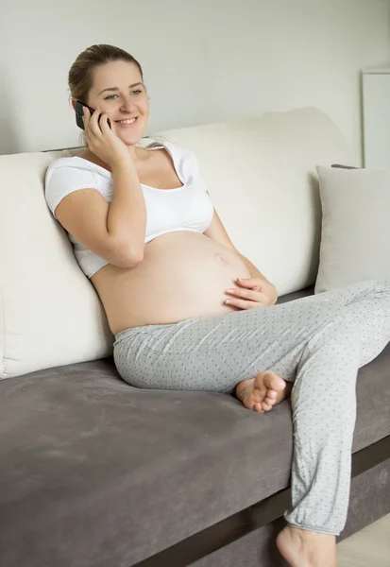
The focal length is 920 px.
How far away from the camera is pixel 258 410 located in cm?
179

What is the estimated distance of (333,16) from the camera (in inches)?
159

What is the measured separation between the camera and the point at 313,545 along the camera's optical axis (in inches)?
66.2

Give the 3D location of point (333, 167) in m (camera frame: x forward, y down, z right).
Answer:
(2.79, -0.35, 0.42)

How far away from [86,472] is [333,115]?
291 centimetres

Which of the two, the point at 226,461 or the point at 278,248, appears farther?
the point at 278,248

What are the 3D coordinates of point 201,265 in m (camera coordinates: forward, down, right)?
(2.13, -0.04, 0.02)

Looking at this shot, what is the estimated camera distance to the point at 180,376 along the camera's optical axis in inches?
75.6

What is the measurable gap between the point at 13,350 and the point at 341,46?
102 inches

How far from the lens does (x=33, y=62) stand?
9.13 feet

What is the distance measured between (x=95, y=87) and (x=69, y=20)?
2.44 feet

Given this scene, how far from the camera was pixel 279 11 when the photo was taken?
3740 millimetres

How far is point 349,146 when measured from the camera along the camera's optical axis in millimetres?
4195

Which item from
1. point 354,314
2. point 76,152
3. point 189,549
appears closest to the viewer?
point 189,549

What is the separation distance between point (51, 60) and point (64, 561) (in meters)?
1.82

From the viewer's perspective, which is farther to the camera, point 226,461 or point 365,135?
point 365,135

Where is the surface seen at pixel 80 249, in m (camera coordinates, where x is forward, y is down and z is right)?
(2.18, -0.08, -0.27)

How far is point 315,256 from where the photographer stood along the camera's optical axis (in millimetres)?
2789

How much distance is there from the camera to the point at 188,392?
1.91 metres

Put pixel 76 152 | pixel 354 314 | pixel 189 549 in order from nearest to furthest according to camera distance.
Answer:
1. pixel 189 549
2. pixel 354 314
3. pixel 76 152

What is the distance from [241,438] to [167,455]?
17cm

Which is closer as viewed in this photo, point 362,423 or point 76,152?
point 362,423

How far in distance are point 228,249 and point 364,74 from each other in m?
2.14
